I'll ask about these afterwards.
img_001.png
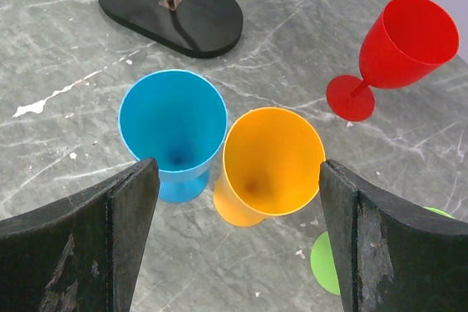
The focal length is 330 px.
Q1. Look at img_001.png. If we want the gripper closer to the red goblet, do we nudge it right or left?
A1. right

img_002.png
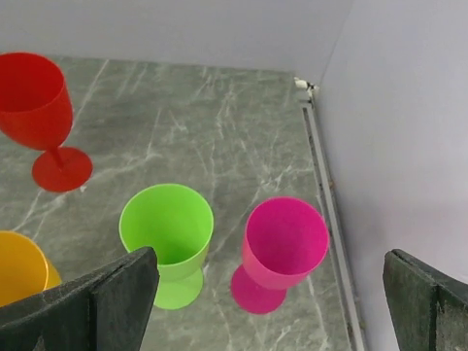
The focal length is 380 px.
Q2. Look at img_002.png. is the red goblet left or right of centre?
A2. left

